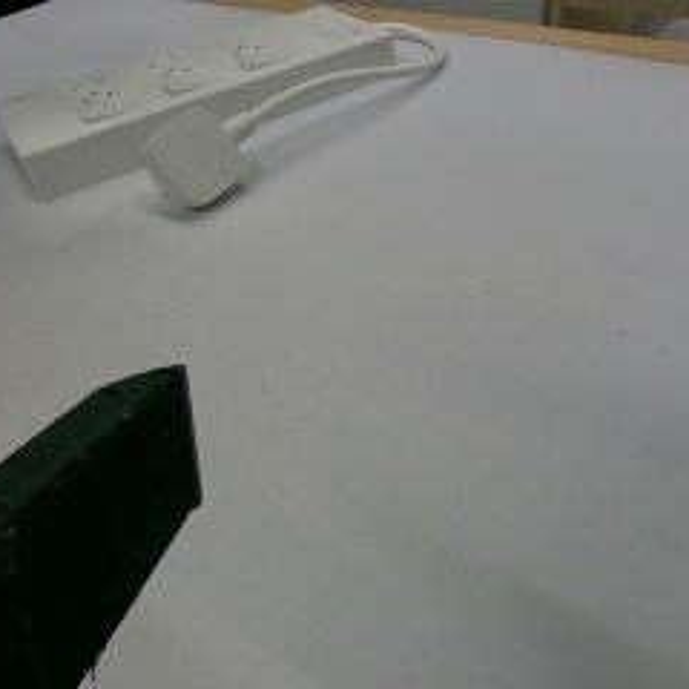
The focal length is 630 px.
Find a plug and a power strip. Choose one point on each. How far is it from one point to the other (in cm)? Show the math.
Plug: at (193, 156), depth ≈ 27.1 cm
Power strip: at (81, 124), depth ≈ 30.5 cm
Difference in the image plane ≈ 7.3 cm
Depth difference = 30.5 - 27.1 = 3.4 cm
Distance = √(difference in the image plane² + depth difference²) = √(7.3² + 3.4²) = 8.1 cm
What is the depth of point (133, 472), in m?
0.079
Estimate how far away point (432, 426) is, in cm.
18.3
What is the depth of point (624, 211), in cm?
25.5
